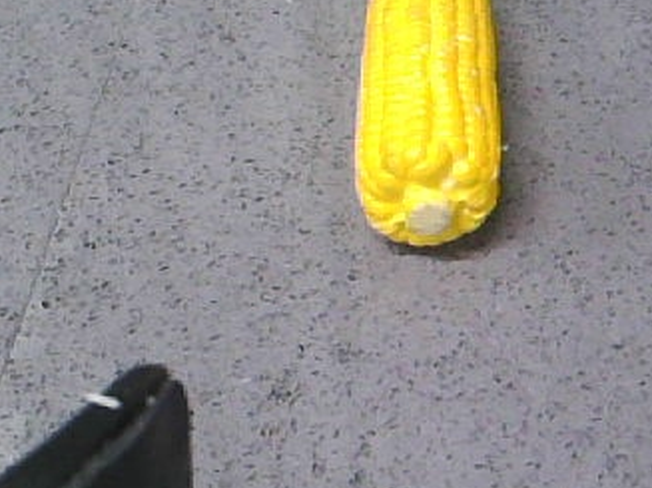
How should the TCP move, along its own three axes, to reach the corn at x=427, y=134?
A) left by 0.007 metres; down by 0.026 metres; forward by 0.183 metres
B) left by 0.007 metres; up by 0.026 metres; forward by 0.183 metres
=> A)
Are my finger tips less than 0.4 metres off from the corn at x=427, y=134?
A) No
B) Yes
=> B)
